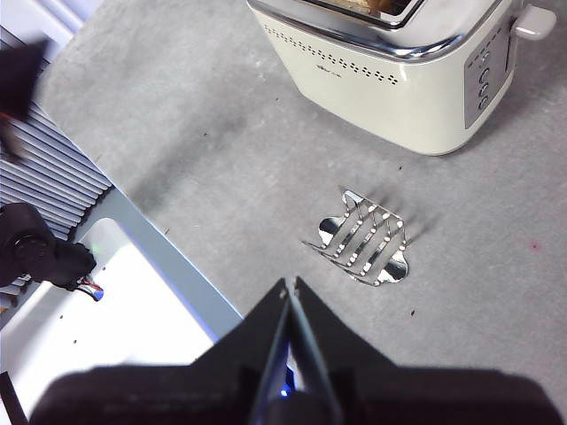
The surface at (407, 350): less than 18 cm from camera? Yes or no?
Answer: no
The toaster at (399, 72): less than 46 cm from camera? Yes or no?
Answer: yes
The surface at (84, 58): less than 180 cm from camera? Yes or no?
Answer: yes
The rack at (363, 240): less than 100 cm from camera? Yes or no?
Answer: yes
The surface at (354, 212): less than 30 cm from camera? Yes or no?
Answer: no
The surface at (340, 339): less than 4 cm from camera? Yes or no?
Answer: no
